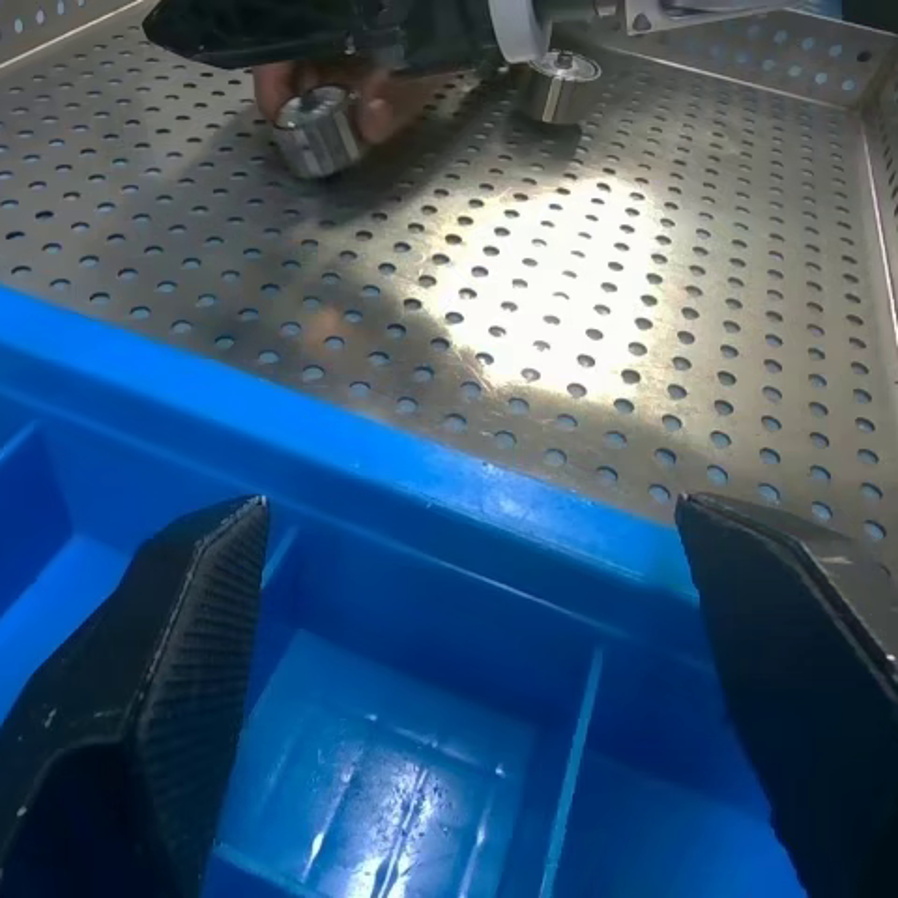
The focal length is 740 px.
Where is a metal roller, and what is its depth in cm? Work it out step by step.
Location: (562, 79)
Edges: (524, 78), (593, 96)
Apparent span = sqrt((593 - 524)**2 + (96 - 78)**2) = 71 px
True span ~ 3.3 cm
Distance from the camera = focal length * true span / apparent span = 740 * 3.3 / 71 = 34.4 cm
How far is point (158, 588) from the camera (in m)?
0.074
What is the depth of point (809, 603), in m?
0.071
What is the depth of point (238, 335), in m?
0.231
